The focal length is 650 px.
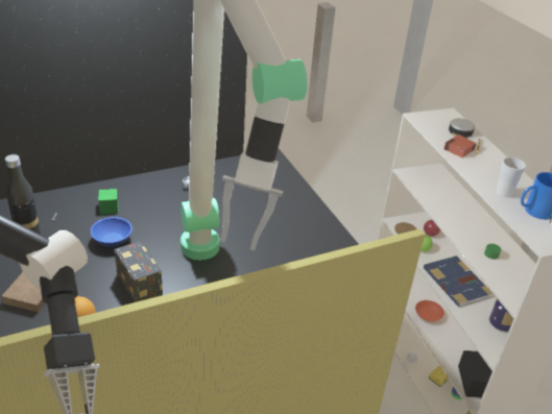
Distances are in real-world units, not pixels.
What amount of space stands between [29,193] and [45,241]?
52.5 centimetres

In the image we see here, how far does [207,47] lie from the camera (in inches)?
48.80

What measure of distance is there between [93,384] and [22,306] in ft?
1.644

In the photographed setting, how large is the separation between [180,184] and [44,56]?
551mm

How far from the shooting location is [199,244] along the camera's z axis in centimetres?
163.0

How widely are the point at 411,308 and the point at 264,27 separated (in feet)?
5.436

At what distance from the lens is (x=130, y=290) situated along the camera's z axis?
150.5 cm

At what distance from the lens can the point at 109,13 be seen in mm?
1933

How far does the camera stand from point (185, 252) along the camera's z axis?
1638 mm

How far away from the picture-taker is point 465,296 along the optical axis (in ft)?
7.333

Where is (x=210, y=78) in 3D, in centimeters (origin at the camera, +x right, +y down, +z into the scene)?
(-13.0, -25.4, 129.2)

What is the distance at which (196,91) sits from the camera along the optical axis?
1318 mm

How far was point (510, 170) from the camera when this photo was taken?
187.1 centimetres

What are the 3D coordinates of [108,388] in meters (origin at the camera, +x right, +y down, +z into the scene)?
(-0.337, 0.364, 1.307)

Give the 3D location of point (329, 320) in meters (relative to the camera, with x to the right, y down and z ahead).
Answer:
(0.122, 0.261, 1.492)

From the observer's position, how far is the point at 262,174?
119.4cm
